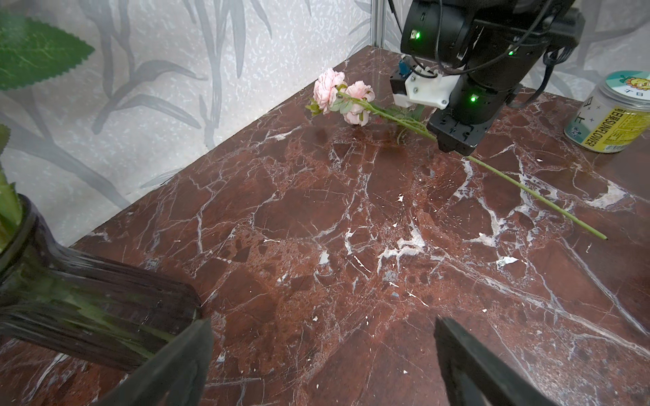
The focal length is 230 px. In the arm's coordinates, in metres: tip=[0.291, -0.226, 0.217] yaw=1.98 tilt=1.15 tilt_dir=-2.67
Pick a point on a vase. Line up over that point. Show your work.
Vase: at (84, 305)
Spot straight below the gripper: (349, 371)
Gap right in the picture: about -0.222 m
Gap up in the picture: about 0.039 m
Picture right, in the arm's axes = (cos(yaw), sin(yaw)) = (cos(1.98), sin(1.98)) = (-0.398, 0.917)
Picture up, in the arm's axes = (-sin(yaw), cos(yaw)) = (-0.917, -0.398)
Move = gap right * picture right + gap up * picture up = -0.222 * (-0.398, 0.917) + 0.039 * (-0.917, -0.398) = (0.053, -0.219) m
Target = tip + move = (0.291, -0.226) + (0.053, -0.219) = (0.344, -0.445) m
Length of the move = sqrt(0.053^2 + (-0.219)^2) = 0.225 m
Lined up before moving (within 0.02 m)? 0.225 >= 0.02, so no
